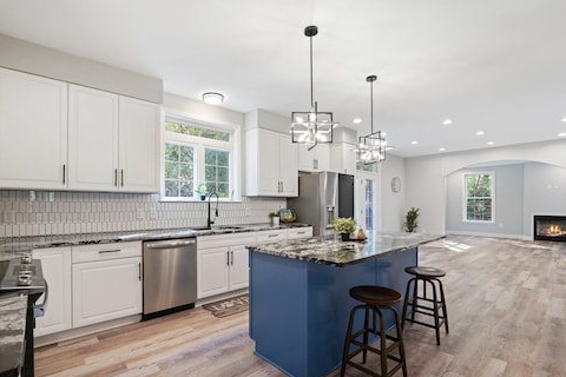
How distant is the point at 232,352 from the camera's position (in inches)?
94.7

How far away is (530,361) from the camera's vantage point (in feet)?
8.16

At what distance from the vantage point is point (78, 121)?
9.46 ft

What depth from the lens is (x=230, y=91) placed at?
3.91m

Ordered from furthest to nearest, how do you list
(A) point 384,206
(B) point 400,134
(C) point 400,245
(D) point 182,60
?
1. (A) point 384,206
2. (B) point 400,134
3. (D) point 182,60
4. (C) point 400,245

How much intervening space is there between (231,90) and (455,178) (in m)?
10.3

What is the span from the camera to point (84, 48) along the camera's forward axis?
2801 mm

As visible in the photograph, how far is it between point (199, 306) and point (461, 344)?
8.91ft

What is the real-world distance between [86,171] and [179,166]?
132 centimetres

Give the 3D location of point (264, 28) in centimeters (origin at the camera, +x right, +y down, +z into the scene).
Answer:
(-17, -136, 259)

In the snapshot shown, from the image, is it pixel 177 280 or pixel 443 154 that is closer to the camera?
pixel 177 280

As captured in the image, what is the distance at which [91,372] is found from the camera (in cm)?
203

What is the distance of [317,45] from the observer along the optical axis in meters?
2.90

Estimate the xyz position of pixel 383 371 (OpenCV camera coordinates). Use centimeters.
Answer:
(63, 117, 187)

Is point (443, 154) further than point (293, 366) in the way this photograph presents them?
Yes

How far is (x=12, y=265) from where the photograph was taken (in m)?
1.58

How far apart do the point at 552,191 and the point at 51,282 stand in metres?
12.6

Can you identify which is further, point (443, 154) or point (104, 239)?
point (443, 154)

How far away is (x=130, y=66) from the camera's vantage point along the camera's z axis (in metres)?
3.19

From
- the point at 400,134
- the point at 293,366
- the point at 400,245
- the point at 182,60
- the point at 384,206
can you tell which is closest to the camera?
the point at 293,366

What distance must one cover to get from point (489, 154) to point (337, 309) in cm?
816

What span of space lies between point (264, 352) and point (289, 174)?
3168 mm

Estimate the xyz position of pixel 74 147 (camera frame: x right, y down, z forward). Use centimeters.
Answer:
(-212, -41, 285)
